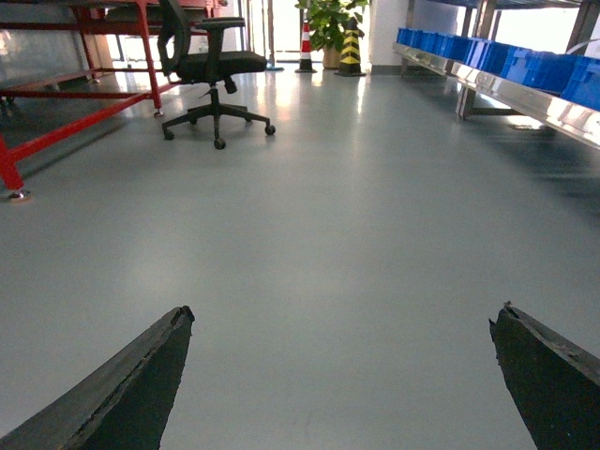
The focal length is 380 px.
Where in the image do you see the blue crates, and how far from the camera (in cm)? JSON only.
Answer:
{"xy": [525, 59], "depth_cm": 165.2}

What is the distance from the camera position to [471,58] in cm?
216.6

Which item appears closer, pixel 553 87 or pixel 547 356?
pixel 547 356

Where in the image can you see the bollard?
(350,36)

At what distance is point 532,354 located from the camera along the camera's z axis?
8.2 cm

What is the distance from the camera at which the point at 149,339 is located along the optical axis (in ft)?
0.279

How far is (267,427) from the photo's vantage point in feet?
2.274

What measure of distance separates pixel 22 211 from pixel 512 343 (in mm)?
1736

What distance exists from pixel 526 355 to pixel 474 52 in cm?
247.9

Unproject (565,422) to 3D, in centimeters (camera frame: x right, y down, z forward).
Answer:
(5.2, 3.8, 7.5)

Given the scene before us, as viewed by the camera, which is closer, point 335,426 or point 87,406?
point 87,406

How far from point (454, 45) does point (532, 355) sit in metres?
2.832

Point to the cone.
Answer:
[306, 39]

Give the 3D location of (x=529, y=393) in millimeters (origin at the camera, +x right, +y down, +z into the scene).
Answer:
(51, 36, 85)

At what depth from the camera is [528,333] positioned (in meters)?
0.083

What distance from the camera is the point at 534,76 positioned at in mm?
1585

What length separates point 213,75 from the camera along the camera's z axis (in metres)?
1.908

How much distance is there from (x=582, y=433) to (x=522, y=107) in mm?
1875

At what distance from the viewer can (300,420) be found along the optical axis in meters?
0.705
